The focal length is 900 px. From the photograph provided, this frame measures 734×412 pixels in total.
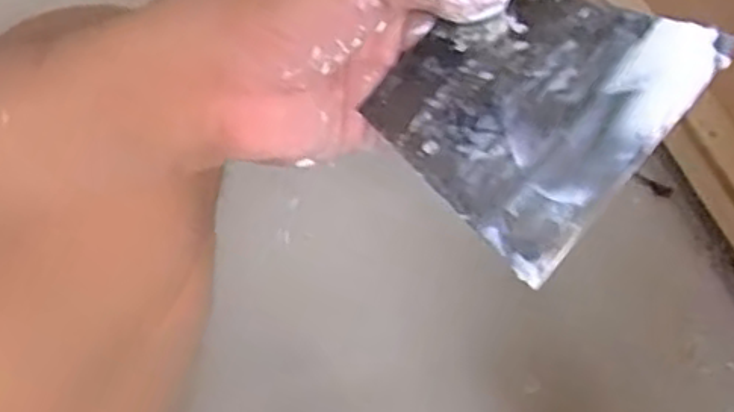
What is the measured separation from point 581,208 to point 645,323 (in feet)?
1.642

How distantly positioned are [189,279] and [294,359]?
0.339 meters

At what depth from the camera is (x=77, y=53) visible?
307 mm

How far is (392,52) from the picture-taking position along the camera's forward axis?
1.155 ft

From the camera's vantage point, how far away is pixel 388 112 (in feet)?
1.105

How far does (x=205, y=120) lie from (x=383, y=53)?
0.262 ft

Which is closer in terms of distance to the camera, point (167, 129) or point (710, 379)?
point (167, 129)

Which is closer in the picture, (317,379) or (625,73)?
(625,73)

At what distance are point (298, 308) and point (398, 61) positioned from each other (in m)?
0.471

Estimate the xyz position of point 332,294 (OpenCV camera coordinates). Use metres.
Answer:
(-0.031, 0.079, 0.804)

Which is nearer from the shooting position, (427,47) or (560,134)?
(560,134)

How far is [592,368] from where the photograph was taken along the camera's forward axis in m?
0.749

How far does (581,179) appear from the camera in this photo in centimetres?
30.3

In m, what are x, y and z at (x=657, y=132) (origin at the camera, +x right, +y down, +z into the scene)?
(0.096, -0.024, 0.305)

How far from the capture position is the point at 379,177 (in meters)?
0.835

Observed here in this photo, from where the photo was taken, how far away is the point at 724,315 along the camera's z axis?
75.4 cm

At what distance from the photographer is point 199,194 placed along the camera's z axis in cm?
40.9

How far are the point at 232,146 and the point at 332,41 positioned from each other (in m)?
0.053

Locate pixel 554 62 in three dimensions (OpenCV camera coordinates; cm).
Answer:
(6.7, -5.1, 32.7)

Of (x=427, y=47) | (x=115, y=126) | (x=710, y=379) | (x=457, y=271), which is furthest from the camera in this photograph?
(x=457, y=271)

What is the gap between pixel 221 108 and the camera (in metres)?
0.312

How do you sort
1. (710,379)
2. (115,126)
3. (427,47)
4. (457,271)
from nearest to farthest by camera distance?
(115,126) → (427,47) → (710,379) → (457,271)

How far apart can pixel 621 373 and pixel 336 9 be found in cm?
52.9
